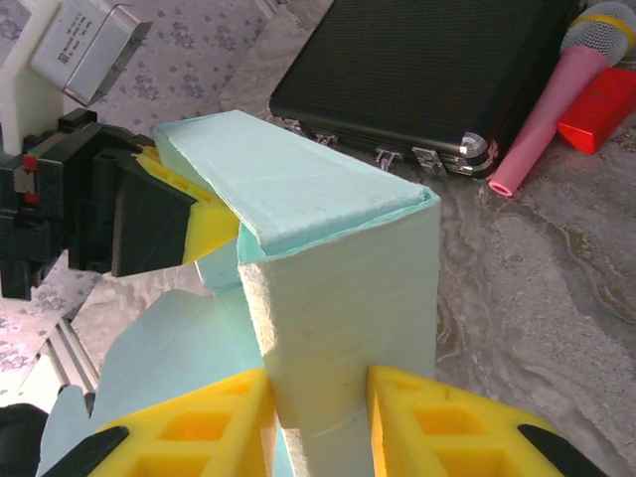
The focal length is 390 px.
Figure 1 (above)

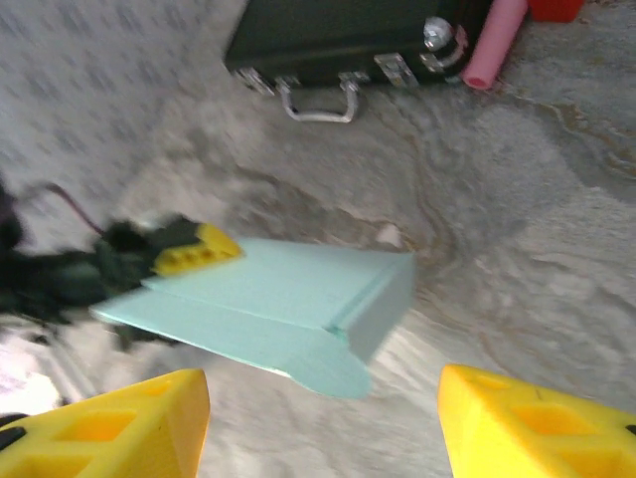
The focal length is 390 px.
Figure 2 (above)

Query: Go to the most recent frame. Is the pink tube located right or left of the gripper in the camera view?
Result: right
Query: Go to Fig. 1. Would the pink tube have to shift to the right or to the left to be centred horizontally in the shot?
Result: left
